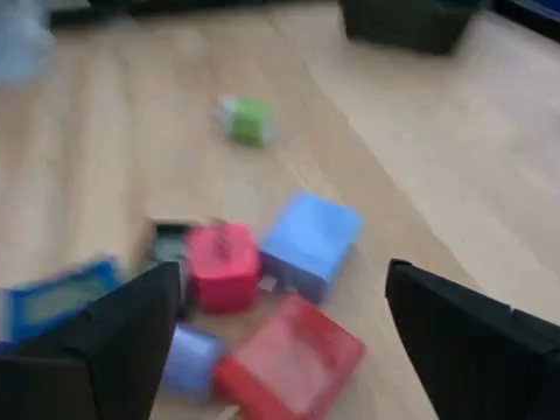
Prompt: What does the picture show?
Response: A blurry view past two black gripper fingers shows several colorful blocks and other small objects on a light wooden surface.

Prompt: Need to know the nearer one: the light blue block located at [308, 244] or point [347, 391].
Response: That would be point [347, 391].

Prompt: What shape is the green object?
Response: It looks roughly like a small cube.

